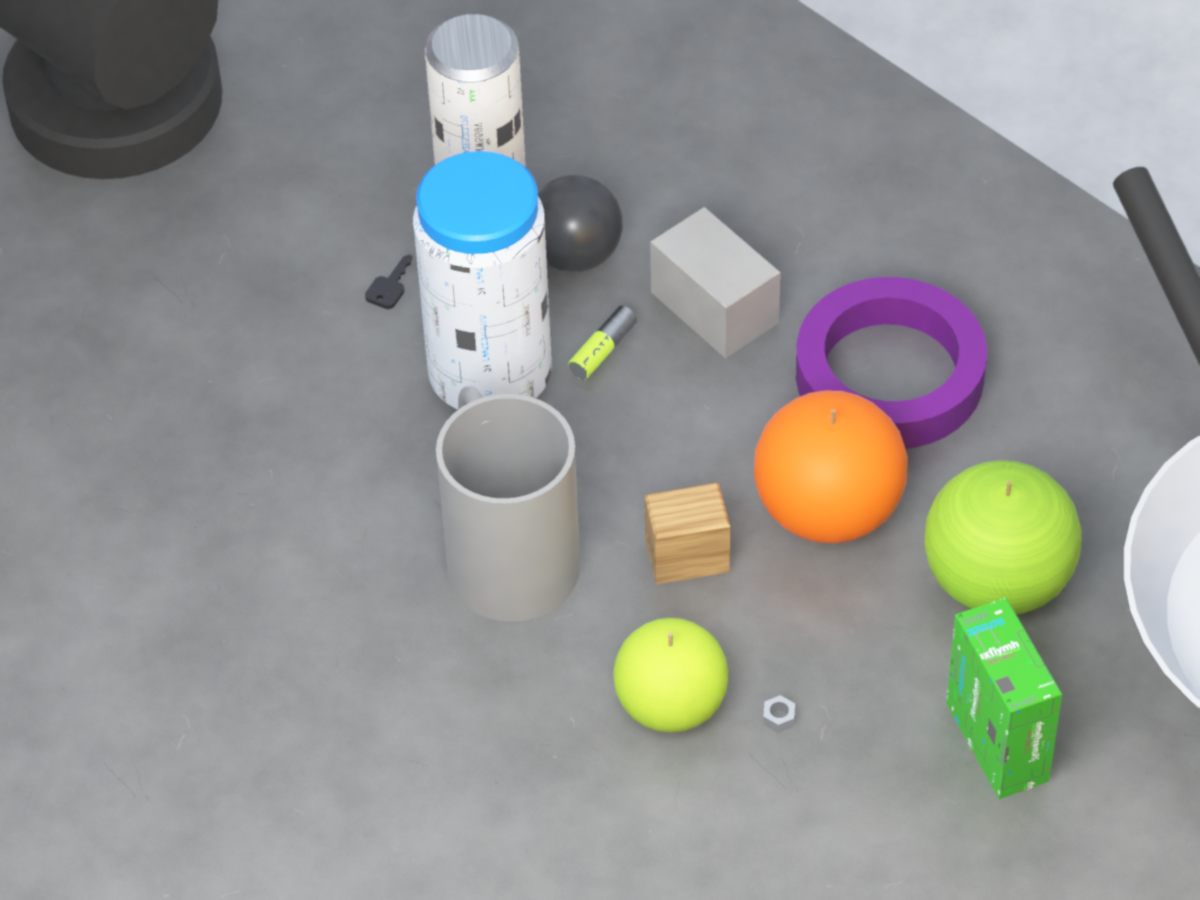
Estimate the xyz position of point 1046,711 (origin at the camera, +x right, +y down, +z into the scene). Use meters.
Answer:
(0.225, 0.132, 1.730)

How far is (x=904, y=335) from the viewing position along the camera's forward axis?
1976 mm

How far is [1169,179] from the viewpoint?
2859mm

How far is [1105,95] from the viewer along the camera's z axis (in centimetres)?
292.0

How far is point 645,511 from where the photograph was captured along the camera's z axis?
1.862 meters

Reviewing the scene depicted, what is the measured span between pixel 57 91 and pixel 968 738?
68.6 centimetres

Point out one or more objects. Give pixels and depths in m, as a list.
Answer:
- jar (483, 277): 1.845 m
- box (715, 282): 1.943 m

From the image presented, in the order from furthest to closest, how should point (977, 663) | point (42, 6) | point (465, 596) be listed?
point (42, 6) → point (465, 596) → point (977, 663)

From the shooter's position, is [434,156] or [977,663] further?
[434,156]

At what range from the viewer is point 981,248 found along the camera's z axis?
201.5 centimetres

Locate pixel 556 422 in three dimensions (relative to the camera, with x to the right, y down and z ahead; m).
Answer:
(-0.023, -0.015, 1.812)

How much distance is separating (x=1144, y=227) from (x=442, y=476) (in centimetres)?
43.9

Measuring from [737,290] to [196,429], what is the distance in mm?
316

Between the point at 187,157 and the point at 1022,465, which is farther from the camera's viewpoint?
the point at 187,157

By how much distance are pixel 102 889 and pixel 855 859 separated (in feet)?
1.269

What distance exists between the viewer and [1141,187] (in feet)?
6.379

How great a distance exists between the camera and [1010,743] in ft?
5.711

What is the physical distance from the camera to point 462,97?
6.361 ft
